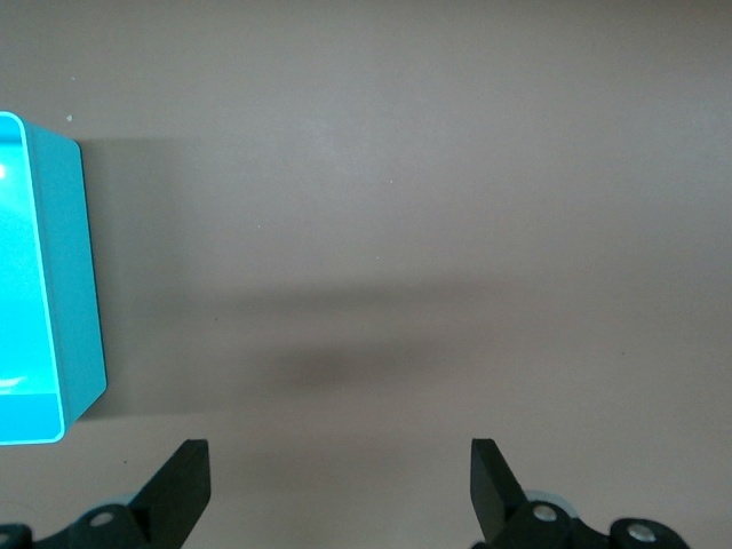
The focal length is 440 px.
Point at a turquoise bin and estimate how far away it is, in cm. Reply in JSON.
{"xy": [39, 342], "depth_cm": 53.4}
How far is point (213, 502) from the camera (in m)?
0.587
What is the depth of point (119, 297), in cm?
53.0
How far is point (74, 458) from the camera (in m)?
0.565
